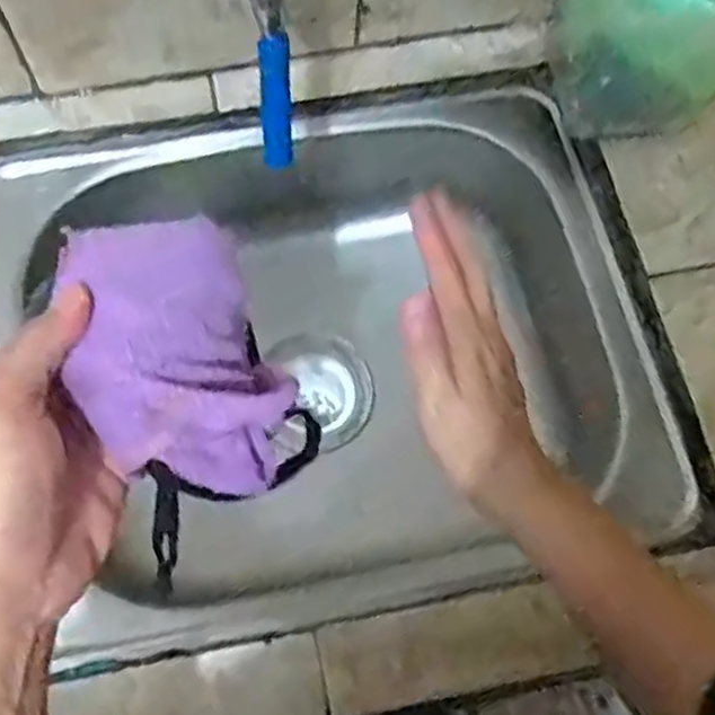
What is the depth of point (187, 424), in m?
0.342
